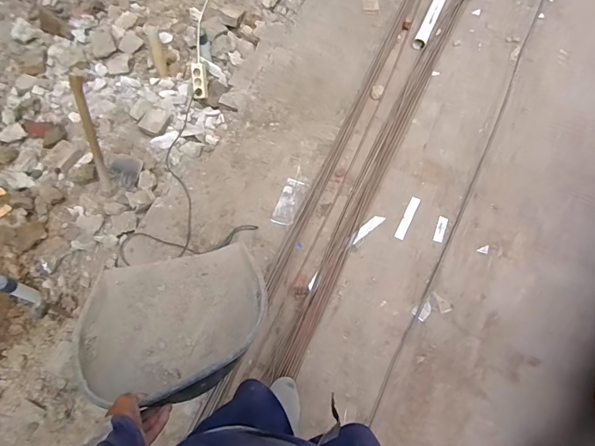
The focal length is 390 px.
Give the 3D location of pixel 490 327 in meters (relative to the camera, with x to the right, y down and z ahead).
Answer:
(0.725, 0.392, 1.467)

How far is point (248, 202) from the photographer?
5.415ft

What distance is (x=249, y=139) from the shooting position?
1.779 m

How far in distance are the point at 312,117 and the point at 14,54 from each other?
1.674 metres

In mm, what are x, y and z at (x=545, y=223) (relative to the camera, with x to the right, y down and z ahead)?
(1047, 3, 1650)

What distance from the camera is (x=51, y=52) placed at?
84.29 inches

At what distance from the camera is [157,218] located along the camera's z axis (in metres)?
1.614

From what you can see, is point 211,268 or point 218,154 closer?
point 211,268

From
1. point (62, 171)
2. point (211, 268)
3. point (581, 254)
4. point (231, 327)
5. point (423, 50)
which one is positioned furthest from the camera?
point (423, 50)

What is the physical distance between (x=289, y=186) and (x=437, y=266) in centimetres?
69.0

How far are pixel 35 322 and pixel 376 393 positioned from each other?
1287 millimetres

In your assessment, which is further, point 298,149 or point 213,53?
point 213,53

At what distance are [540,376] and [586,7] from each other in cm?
197.0

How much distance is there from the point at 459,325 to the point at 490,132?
0.924 m

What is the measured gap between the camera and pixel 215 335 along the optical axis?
0.882 meters

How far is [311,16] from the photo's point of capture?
83.02 inches

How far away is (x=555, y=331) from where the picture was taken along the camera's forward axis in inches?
57.67

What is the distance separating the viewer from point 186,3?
7.167 ft

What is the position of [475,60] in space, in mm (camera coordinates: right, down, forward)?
(895, -820, 1964)

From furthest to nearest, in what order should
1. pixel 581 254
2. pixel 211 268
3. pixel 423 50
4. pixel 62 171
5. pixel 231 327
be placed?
pixel 423 50, pixel 62 171, pixel 581 254, pixel 211 268, pixel 231 327

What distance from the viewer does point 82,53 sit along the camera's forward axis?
2087 mm

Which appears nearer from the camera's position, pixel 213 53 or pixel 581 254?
pixel 581 254

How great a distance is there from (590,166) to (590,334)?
0.748 meters
